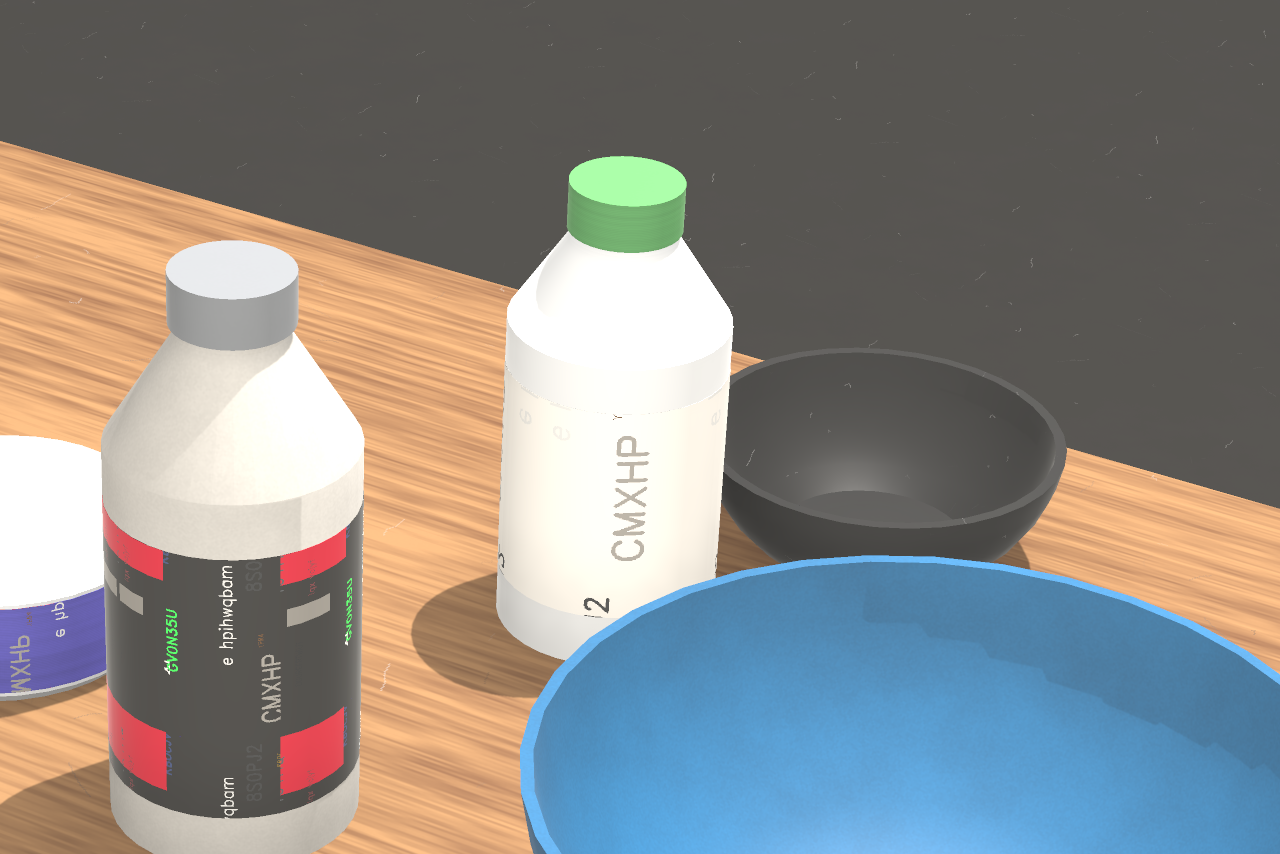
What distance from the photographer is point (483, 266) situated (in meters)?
2.56

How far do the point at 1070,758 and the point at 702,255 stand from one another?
175.8 cm

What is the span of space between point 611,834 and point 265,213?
1.84m

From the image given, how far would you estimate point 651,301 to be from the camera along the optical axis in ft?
2.92

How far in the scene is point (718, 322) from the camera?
904mm

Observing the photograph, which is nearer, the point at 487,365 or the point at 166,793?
the point at 166,793

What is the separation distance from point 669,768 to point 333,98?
2.02 meters

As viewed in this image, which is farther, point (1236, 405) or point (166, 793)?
point (1236, 405)

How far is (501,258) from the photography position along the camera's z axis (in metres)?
2.57

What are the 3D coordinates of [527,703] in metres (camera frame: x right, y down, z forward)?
(-0.029, 0.072, 0.912)

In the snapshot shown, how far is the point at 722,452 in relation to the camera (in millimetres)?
924

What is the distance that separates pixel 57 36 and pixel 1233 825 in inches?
86.61

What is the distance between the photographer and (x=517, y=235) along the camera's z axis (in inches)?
102.67

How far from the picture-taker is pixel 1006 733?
0.85 m

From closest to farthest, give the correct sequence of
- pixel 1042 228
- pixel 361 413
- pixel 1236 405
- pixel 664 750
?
pixel 664 750 < pixel 361 413 < pixel 1236 405 < pixel 1042 228

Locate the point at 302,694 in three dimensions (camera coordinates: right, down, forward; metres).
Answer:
(-0.079, 0.063, 0.826)

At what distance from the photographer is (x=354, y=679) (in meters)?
0.84
